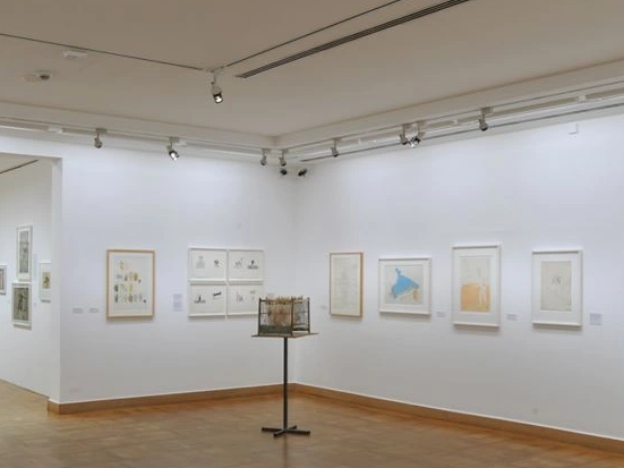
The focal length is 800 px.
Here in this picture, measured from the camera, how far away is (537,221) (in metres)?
9.18

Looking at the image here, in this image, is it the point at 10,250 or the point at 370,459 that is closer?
the point at 370,459

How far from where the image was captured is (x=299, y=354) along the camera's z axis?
40.8 ft

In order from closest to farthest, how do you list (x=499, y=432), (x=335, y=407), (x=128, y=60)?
(x=128, y=60), (x=499, y=432), (x=335, y=407)

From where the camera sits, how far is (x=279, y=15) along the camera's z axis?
6.28 metres

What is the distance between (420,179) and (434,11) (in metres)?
4.63

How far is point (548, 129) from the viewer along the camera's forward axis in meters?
9.15

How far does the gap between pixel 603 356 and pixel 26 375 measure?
860 centimetres

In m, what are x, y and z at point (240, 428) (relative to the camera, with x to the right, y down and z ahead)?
(-0.85, 2.33, 9.35)

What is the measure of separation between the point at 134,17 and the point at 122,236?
16.4 feet

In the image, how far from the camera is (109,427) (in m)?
9.37

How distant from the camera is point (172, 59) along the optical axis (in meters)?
7.58

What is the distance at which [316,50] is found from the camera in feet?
23.9

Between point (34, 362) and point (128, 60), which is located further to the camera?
point (34, 362)

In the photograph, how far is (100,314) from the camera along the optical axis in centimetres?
1056

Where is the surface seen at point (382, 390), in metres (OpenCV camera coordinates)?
(0.97, 2.19, 10.99)

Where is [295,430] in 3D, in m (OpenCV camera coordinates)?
(-0.20, 2.27, 9.08)

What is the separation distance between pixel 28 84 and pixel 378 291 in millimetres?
5281

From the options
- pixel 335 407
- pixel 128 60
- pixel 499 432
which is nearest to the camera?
pixel 128 60

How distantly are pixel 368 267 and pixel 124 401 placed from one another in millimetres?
3849

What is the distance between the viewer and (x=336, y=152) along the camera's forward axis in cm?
1110

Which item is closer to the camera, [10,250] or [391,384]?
[391,384]

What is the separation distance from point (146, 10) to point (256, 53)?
1.49 meters
